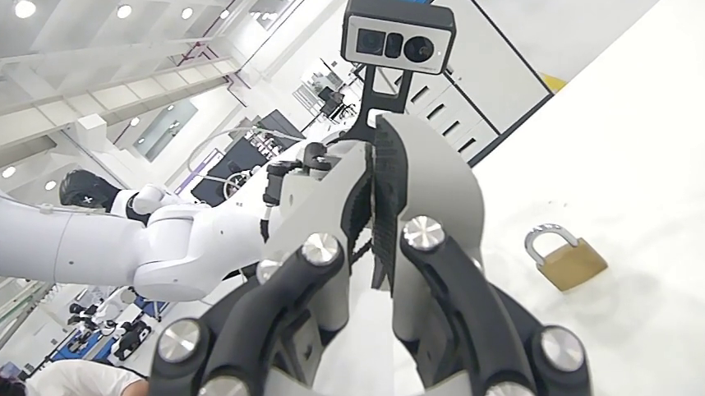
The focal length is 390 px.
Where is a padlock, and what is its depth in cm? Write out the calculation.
Position in the image: (575, 261)
Opposite edges: (543, 275), (579, 239)
Size in pixels = sqrt((579 - 543)^2 + (275 - 239)^2) = 51 px
Physical size ≈ 4.2 cm
Distance = focal length * physical size / size in pixels = 390 * 4.2 / 51 = 32.1 cm
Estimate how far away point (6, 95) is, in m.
4.125
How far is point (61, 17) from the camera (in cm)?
407.7
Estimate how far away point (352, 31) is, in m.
0.242
